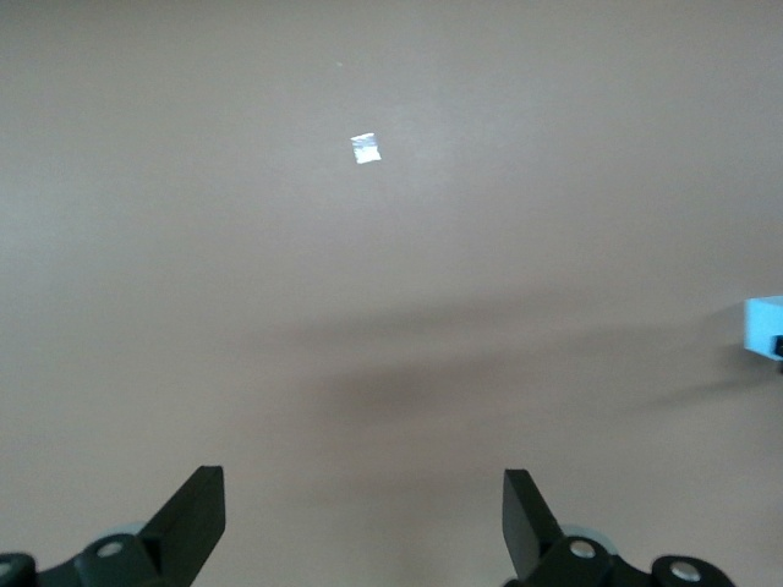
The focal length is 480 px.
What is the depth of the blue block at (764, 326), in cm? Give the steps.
Real size ≈ 6.6 cm
Opposite edges: (764, 299), (764, 355)
Apparent size = 355 - 299 = 56 px
Distance = focal length × real size / apparent size = 480 × 6.6 / 56 = 56.6 cm
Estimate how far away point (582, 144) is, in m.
0.513
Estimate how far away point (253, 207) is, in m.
0.539
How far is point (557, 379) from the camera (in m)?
0.568
